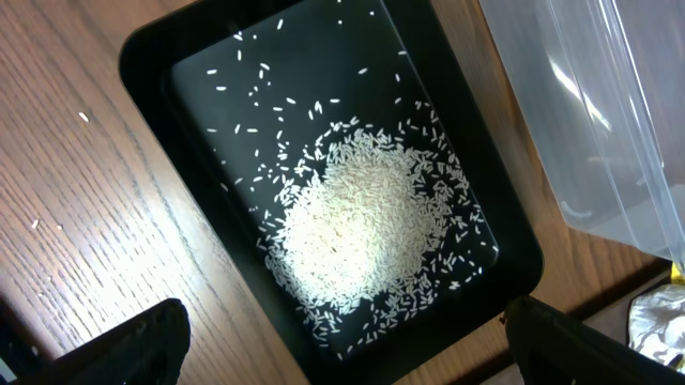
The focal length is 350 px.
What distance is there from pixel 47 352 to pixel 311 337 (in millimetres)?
180

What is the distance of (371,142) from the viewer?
0.257 meters

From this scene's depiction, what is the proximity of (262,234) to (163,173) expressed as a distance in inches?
3.11

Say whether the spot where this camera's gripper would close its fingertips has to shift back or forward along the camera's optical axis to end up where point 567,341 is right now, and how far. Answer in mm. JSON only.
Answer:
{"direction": "back", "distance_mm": 25}

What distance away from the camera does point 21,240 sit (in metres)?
0.225

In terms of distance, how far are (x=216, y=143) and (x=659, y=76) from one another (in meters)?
0.376

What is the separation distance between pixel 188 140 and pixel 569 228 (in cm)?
31.6

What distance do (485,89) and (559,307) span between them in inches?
8.00

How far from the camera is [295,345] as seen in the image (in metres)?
0.257

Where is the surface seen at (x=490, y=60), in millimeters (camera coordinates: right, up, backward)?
(114, 105, -272)

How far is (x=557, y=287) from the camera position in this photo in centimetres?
30.4

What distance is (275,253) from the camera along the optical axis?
0.252 meters

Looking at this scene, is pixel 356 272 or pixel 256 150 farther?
pixel 356 272

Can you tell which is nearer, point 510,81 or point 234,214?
point 234,214

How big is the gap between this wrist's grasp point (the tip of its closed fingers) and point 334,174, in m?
0.166

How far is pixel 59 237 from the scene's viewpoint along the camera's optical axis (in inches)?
8.99

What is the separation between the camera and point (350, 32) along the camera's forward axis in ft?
0.807

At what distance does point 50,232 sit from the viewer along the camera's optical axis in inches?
8.95

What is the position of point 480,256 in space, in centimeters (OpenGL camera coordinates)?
(11.1, -5.1, -28.4)

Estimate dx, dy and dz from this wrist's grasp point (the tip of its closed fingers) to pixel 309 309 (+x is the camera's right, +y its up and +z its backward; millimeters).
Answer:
(-25, -54, -166)

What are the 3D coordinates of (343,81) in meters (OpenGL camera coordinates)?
(-0.001, 0.080, -0.248)

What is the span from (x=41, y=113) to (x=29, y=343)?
0.154 m

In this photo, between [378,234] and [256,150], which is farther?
[378,234]

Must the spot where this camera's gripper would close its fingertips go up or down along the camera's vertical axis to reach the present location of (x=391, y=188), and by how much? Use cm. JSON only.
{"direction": "up", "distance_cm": 3.7}

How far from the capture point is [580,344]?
0.220ft
